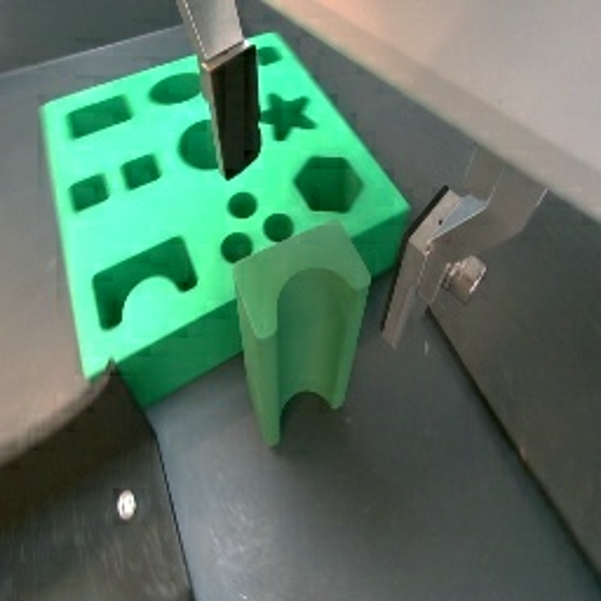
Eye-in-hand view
Prompt: Which object has the greater depth, the spot at (538, 137) or the board @ (104, 294)? Tell me briefly.
Response: The more distant is the board @ (104, 294).

Prompt: Which one is less deep in the scene, the spot at (90, 473) or the spot at (198, 102)? Tell me briefly.
Response: Looks like the spot at (90, 473).

Prompt: For the spot at (109, 245) and the spot at (118, 407), which is farther from the camera? Tell me briefly.
Response: The spot at (109, 245) is the more distant one.

